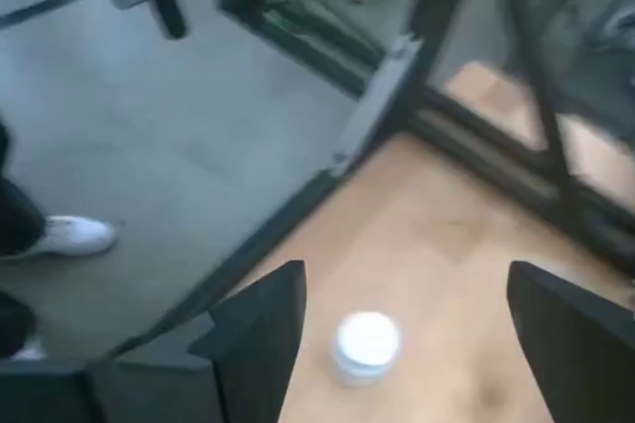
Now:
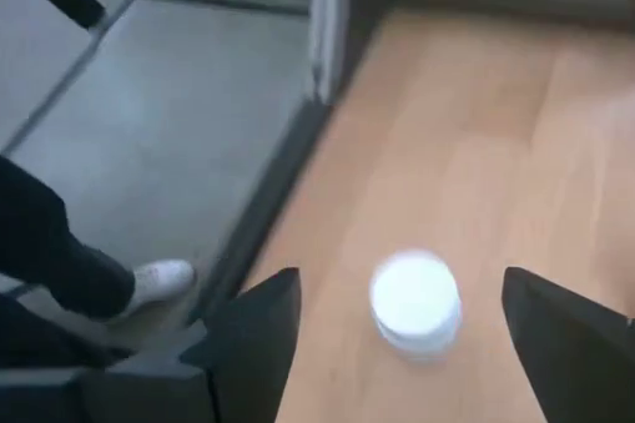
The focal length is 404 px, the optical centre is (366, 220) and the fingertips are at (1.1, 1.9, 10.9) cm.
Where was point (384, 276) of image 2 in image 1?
[353, 320]
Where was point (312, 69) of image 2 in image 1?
[335, 153]
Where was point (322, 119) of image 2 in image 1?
[328, 188]
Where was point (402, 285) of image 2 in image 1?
[367, 332]
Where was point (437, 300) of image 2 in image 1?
[385, 347]
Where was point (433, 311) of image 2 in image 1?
[381, 353]
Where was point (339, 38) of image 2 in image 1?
[368, 136]
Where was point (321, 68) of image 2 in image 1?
[344, 153]
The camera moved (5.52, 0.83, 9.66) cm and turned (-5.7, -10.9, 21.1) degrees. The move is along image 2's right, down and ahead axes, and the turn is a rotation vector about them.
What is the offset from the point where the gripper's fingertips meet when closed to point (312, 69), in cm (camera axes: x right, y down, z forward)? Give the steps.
Match in image 1: (335, 153)
Lens distortion: small
Corrected for the turn = (335, 153) rotated by (5.7, 10.9, -21.1) degrees = (381, 114)
Parallax in x = 381 - 312 = 69 px
Pixels from centre = 381 - 366 = 15 px
Depth = (focal length · move right - pixels from centre · move ahead) / parallax = (404 · 5.52 - 15 · 9.66) / 69 = (2230.08 - 144.9) / 69 = 2085.18 / 69 = 30.2 cm
Right of the camera = (x - centre x) · depth / focal length = (312 - 366) · 30.2 / 404 = -4.0 cm
Down from the camera = (y - centre y) · depth / focal length = (69 - 220) · 30.2 / 404 = -11.3 cm
From the fingertips = (right, down, depth) - fingertips = (-4.0, -11.3, 30.2) - (1.1, 1.9, 10.9) = (-5.1, -13.2, 19.3) cm
Would closing now pinch that exact spot? no
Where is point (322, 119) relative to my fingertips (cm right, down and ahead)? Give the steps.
Match in image 1: (328, 188)
Lens distortion: small
Corrected for the turn = (328, 188) rotated by (5.7, 10.9, -21.1) degrees = (387, 150)
Parallax in x = 387 - 322 = 65 px
Pixels from centre = 387 - 366 = 21 px
Depth = (focal length · move right - pixels from centre · move ahead) / parallax = (404 · 5.52 - 21 · 9.66) / 65 = (2230.08 - 202.86) / 65 = 2027.22 / 65 = 31.2 cm
Right of the camera = (x - centre x) · depth / focal length = (322 - 366) · 31.2 / 404 = -3.4 cm
Down from the camera = (y - centre y) · depth / focal length = (119 - 220) · 31.2 / 404 = -7.8 cm
From the fingertips = (right, down, depth) - fingertips = (-3.4, -7.8, 31.2) - (1.1, 1.9, 10.9) = (-4.5, -9.7, 20.3) cm
Would closing now pinch that exact spot? no
